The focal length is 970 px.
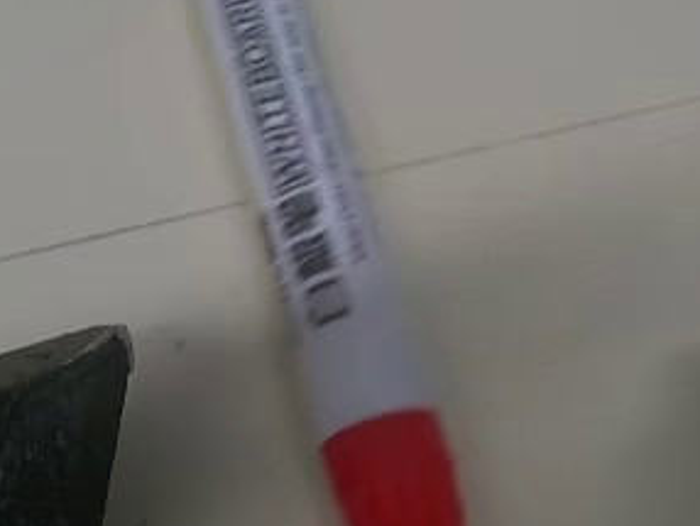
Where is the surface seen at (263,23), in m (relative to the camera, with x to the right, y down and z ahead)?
(-0.012, -0.034, 0.139)

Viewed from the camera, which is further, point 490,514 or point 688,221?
point 688,221

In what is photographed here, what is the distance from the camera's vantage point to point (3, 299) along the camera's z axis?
123mm

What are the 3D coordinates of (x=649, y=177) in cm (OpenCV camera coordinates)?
(4.3, -1.2, 13.8)

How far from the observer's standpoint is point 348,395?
0.111 meters

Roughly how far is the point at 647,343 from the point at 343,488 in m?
0.044

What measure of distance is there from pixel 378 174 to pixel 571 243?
2.8 centimetres

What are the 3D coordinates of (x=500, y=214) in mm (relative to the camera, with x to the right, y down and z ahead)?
(21, -7, 132)

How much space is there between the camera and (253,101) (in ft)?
0.438

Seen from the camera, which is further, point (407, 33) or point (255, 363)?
point (407, 33)

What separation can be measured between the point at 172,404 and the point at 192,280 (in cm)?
1.8

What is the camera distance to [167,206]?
131mm

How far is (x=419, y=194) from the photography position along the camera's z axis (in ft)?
0.435

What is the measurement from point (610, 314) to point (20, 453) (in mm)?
78

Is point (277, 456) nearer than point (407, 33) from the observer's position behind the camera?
Yes

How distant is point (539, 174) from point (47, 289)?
6.8cm

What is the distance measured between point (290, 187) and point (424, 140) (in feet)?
0.074

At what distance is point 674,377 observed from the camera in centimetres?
12.0

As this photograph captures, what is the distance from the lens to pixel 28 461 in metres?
0.075

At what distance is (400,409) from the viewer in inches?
4.34

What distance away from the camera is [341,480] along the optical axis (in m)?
0.108
